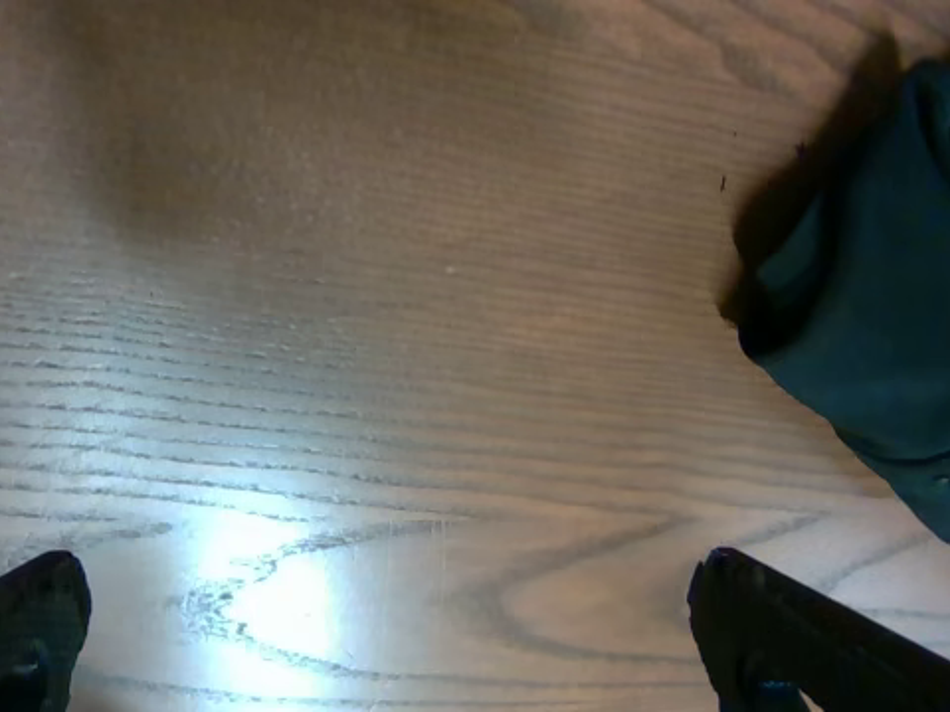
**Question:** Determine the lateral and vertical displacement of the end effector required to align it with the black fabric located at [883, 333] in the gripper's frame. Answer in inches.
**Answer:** right: 7.4 inches and down: 1.1 inches

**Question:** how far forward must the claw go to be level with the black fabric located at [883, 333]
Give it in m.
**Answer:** approx. 0.154 meters

